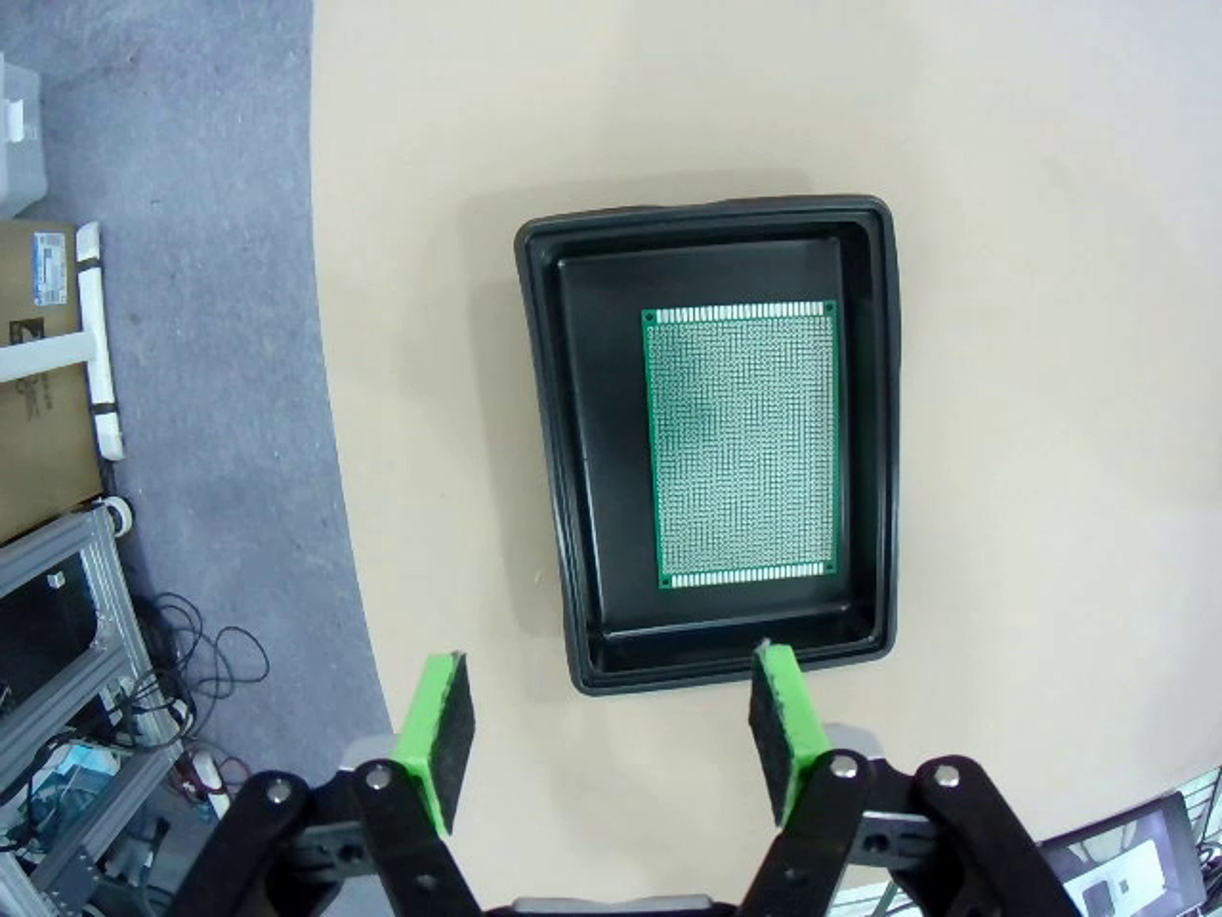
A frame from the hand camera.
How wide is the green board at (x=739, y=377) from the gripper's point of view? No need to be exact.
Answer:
It measures about 3 inches.
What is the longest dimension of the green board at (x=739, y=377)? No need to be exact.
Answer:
5 inches, roughly.
